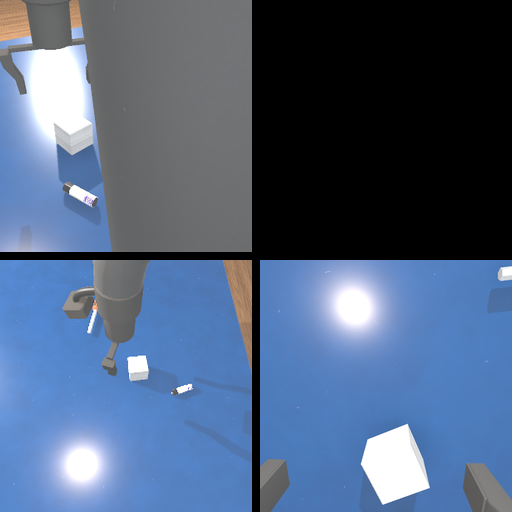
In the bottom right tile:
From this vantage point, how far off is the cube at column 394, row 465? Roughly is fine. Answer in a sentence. The scene depth at the cube at column 394, row 465 is 16 centimetres.
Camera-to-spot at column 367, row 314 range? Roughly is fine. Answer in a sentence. The z-distance from the camera to the spot at column 367, row 314 is 17 centimetres.
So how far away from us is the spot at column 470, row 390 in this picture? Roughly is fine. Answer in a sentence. The camera is separated from the spot at column 470, row 390 by 19 centimetres.
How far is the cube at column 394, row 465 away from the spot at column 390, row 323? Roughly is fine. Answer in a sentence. The distance separating the cube at column 394, row 465 and the spot at column 390, row 323 is roughly 12 centimetres.
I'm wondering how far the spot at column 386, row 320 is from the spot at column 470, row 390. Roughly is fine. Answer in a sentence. A string stretched from the spot at column 470, row 390 to the spot at column 386, row 320 would measure 10 centimetres.
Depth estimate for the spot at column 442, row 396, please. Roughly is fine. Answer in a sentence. The camera sees the spot at column 442, row 396 at a depth of 19 centimetres.
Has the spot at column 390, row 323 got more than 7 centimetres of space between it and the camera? Yes.
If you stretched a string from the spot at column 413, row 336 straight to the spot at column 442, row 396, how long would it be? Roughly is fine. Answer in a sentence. The Euclidean distance from the spot at column 413, row 336 to the spot at column 442, row 396 measures 6 centimetres.
